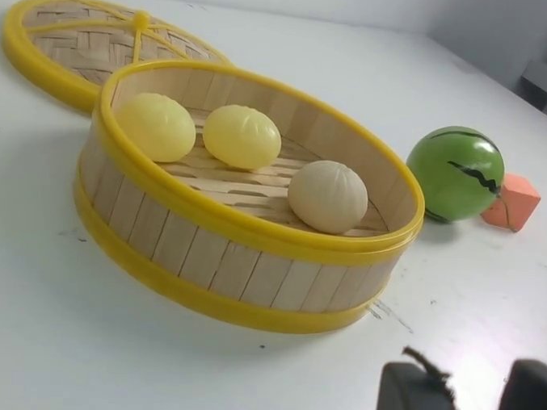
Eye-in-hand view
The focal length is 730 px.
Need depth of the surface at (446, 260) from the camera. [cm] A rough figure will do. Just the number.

58

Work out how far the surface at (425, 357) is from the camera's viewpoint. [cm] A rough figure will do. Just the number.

46

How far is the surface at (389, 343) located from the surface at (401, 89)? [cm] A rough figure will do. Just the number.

53

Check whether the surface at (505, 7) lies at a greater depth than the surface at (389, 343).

yes

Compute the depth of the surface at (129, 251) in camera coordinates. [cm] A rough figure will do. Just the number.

41

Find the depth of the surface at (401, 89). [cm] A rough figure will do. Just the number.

93

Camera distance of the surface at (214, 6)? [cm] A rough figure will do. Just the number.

94

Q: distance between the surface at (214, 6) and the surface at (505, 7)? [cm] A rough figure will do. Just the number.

59

